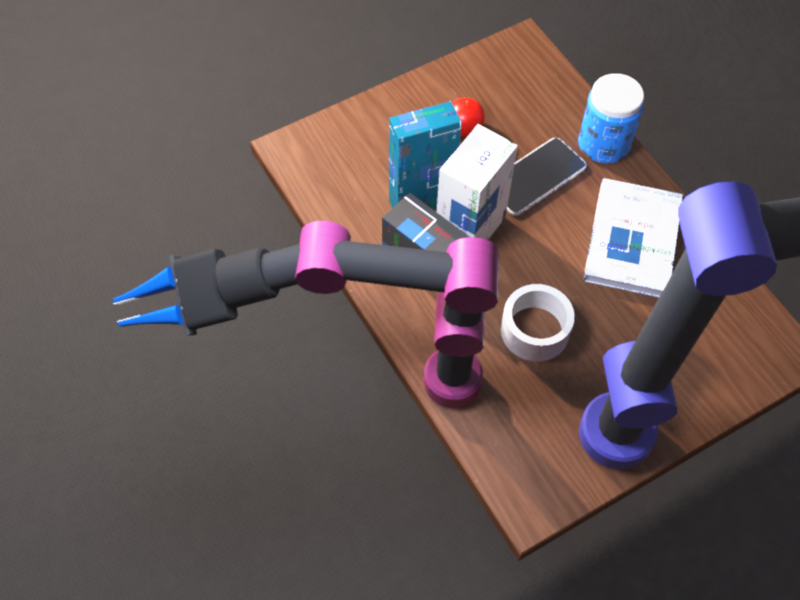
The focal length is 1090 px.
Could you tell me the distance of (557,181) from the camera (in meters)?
1.640

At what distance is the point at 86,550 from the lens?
2014 mm

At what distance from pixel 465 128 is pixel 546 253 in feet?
0.770

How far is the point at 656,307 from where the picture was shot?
3.793 feet

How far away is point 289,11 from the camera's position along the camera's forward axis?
2.701m

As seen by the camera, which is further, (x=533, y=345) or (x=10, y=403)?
(x=10, y=403)

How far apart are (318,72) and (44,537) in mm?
1236

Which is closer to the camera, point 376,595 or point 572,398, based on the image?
point 572,398

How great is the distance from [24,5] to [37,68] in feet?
0.708

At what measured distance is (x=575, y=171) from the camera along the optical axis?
1650mm

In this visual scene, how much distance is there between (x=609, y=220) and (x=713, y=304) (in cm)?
52.0

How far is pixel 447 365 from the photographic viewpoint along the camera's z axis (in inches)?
54.71

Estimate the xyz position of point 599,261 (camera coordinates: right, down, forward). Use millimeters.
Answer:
(286, -55, 1556)

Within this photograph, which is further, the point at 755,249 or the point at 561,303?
the point at 561,303

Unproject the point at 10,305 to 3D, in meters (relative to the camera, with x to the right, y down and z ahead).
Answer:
(-0.815, 0.012, 2.272)

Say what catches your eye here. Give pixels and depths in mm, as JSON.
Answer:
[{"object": "phone", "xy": [542, 174], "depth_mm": 1647}, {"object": "box", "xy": [477, 183], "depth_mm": 1433}]

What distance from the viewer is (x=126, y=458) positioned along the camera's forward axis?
210.5cm

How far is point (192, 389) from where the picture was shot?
218.1 centimetres
